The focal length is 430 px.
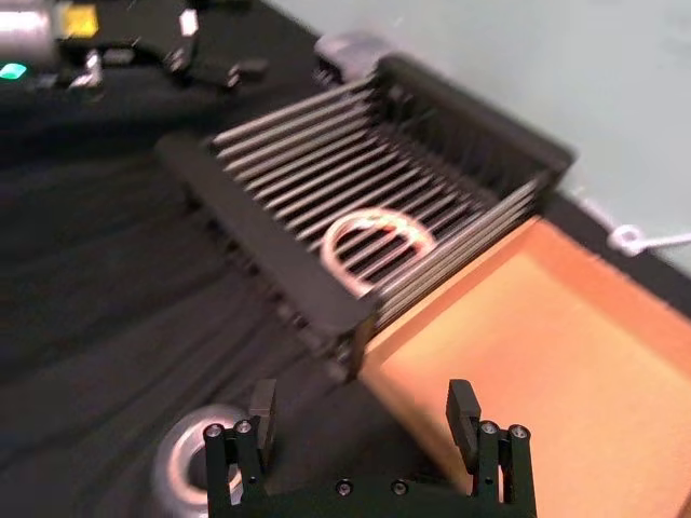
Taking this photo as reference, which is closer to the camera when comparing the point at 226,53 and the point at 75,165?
the point at 75,165

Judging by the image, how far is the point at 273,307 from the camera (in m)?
0.333

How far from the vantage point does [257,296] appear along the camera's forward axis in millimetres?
342

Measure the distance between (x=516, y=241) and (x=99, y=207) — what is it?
0.376 m

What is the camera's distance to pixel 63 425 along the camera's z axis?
269 millimetres

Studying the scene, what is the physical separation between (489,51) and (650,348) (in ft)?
1.074

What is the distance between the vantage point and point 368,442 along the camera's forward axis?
0.275 meters

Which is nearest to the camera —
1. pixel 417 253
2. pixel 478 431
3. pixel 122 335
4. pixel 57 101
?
pixel 478 431

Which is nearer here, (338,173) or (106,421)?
(106,421)

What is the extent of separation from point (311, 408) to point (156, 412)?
10.2cm

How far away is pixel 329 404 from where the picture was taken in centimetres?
29.0

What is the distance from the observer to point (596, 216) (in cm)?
42.7

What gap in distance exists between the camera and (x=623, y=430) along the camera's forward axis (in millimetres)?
290

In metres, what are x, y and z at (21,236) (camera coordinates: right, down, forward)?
(-0.283, -0.025, 0.364)

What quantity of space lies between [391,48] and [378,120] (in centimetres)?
13.6

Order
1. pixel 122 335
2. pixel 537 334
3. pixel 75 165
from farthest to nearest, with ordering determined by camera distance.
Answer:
pixel 75 165 > pixel 537 334 > pixel 122 335

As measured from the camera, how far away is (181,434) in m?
0.248

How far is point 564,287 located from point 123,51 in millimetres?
403

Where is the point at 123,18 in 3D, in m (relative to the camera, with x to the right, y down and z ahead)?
(-0.165, -0.182, 0.310)

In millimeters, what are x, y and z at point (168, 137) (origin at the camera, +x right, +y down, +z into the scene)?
(-138, -99, 326)

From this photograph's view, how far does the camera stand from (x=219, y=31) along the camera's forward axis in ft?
2.112

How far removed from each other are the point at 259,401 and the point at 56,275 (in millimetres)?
269

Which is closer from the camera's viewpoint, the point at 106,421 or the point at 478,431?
the point at 478,431
